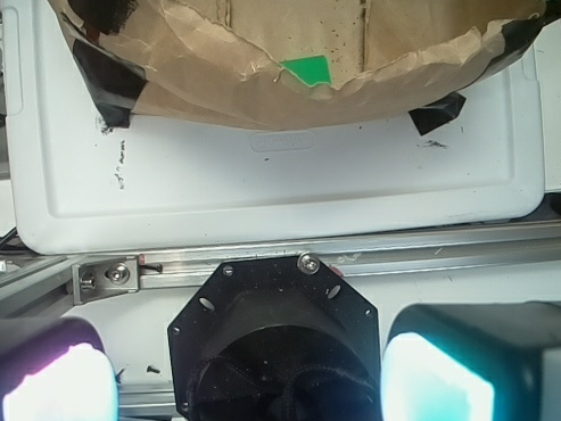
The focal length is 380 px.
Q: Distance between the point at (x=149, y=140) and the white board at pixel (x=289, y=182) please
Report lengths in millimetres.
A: The distance is about 107 mm.
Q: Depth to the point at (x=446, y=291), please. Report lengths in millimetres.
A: Depth: 287 mm.
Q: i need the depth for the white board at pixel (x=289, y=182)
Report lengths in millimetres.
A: Its depth is about 276 mm.
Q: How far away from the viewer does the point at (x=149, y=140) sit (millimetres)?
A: I'd say 265 mm.
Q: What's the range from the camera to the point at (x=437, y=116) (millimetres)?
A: 274 mm or so.
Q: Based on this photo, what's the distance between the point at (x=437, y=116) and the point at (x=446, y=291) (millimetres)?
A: About 128 mm, straight-line.
